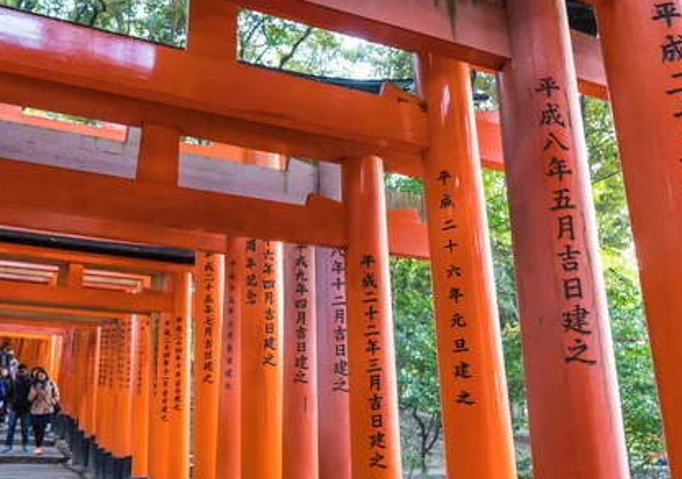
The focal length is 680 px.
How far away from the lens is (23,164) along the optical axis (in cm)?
414

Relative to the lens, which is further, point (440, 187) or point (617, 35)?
point (440, 187)

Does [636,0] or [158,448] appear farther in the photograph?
[158,448]

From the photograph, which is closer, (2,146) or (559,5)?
(559,5)

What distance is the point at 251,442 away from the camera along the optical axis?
5.93 metres

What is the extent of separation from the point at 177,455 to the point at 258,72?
19.0 ft

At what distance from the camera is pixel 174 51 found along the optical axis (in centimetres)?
392

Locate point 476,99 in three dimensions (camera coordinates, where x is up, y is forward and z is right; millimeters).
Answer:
(1275, 6129, 1235)

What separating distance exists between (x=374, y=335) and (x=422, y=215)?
10.6 feet

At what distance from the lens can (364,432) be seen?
4.25 metres

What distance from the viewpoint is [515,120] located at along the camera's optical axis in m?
3.42

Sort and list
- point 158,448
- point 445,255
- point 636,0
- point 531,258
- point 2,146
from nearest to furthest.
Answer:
point 636,0, point 531,258, point 445,255, point 2,146, point 158,448

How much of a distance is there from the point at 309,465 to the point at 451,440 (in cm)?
223

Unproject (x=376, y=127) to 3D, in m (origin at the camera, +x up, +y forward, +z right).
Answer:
(0.69, 4.16, 0.22)

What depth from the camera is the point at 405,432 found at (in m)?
13.3

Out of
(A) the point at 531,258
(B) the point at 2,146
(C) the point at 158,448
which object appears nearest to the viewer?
(A) the point at 531,258

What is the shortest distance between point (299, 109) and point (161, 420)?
6297 millimetres

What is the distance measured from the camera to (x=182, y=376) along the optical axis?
28.8 feet

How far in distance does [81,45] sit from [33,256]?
655 cm

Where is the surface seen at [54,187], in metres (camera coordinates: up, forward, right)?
(0.31, 4.14, -1.70)

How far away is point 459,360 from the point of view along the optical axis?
362cm

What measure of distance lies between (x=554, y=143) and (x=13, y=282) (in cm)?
803

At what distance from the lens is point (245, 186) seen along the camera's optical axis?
237 inches
